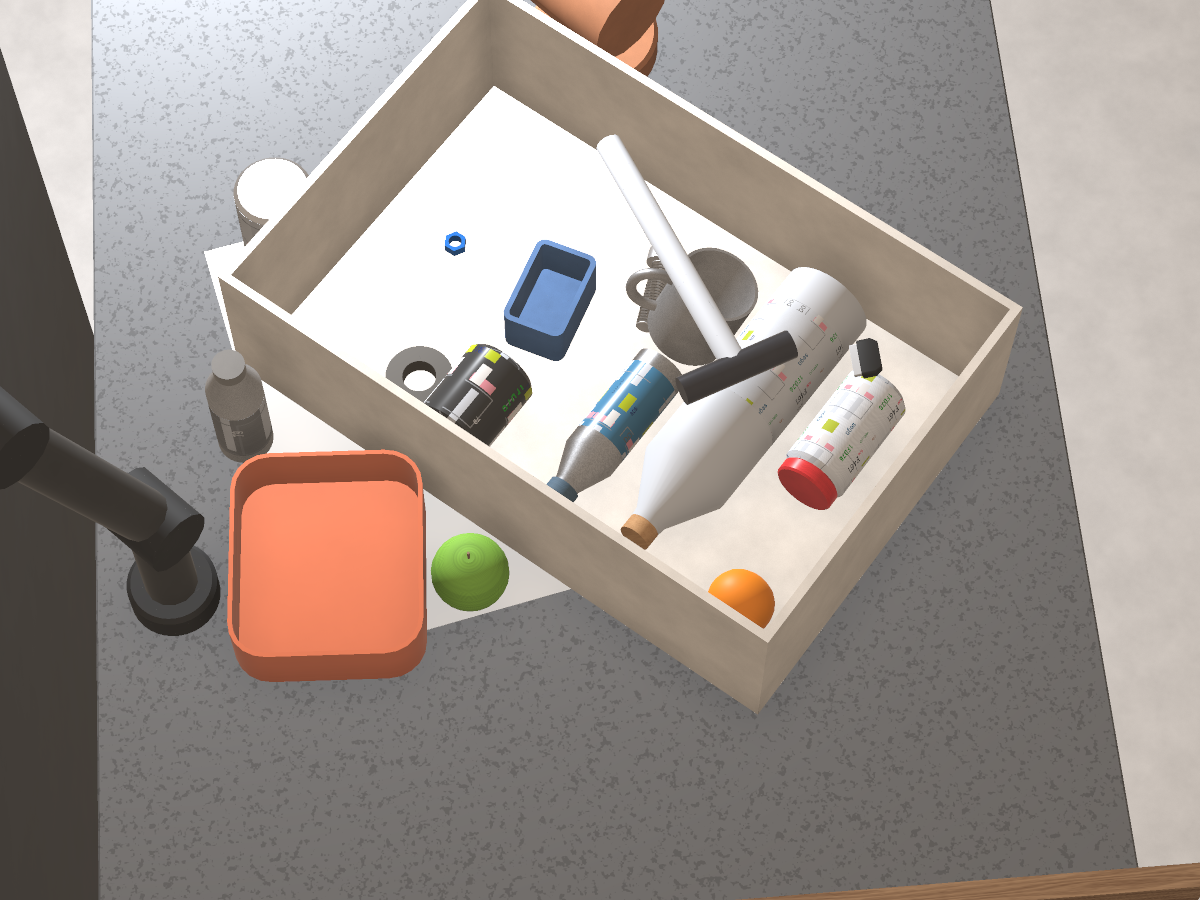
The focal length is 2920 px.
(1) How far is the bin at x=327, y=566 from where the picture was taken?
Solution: approximately 2.67 meters
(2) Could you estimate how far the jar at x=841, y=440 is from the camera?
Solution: approximately 2.66 meters
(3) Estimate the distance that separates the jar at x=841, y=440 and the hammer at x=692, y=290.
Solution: approximately 0.19 meters
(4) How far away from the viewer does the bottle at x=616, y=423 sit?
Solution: approximately 2.68 meters
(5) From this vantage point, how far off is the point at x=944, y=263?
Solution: approximately 2.62 meters
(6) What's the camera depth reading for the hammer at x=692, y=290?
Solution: approximately 2.65 meters
